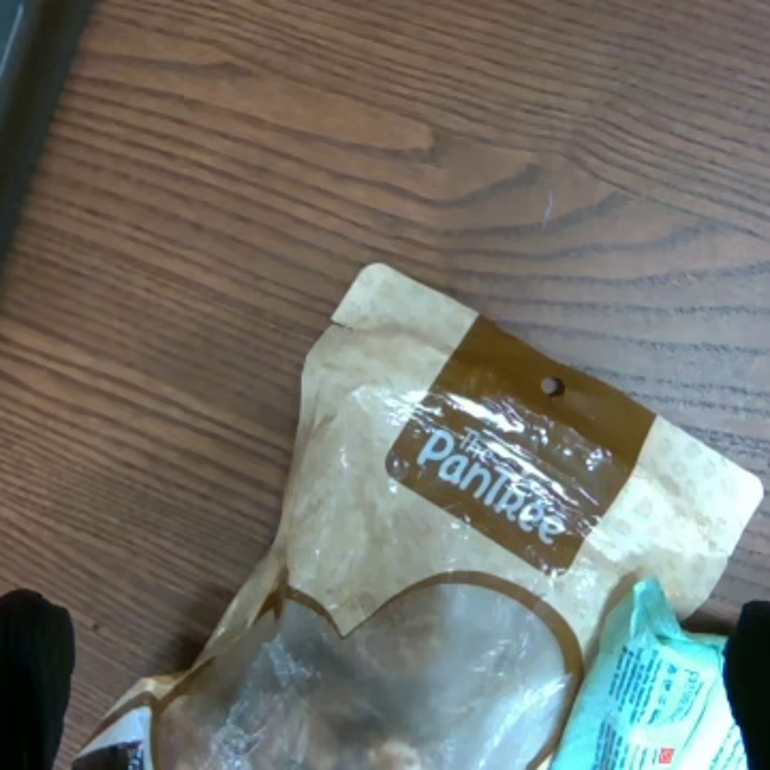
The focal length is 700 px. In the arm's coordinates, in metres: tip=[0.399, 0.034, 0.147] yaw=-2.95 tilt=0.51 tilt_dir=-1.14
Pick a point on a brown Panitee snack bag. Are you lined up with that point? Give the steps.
Brown Panitee snack bag: at (501, 493)
Where the gripper would land: (440, 508)
Offset right in the image ≈ 0.019 m
Offset up in the image ≈ 0.005 m
Image right, in the arm's axes = (cos(yaw), sin(yaw)) = (cos(-2.95), sin(-2.95)) = (-0.982, -0.190)
Image up, in the arm's axes = (-sin(yaw), cos(yaw)) = (0.190, -0.982)
Move = offset right * image right + offset up * image up = 0.019 * (-0.982, -0.190) + 0.005 * (0.190, -0.982) = (-0.018, -0.009) m
Goal = tip + move = (0.399, 0.034) + (-0.018, -0.009) = (0.381, 0.025) m
Length of the move = sqrt((-0.018)^2 + (-0.009)^2) = 0.02012 m
Lined up (within 0.02 m)? 0.02012 >= 0.02, so no
